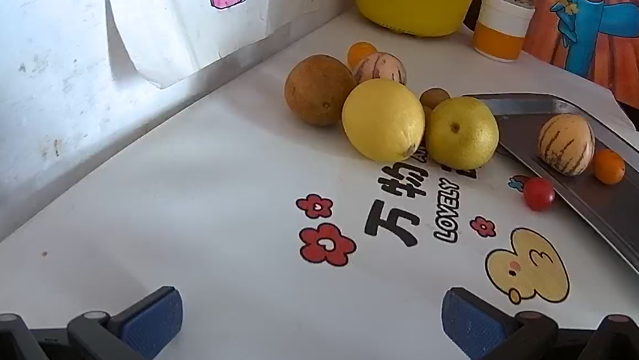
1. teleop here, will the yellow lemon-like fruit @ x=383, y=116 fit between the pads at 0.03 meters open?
No.
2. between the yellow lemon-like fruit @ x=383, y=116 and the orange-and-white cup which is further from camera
orange-and-white cup
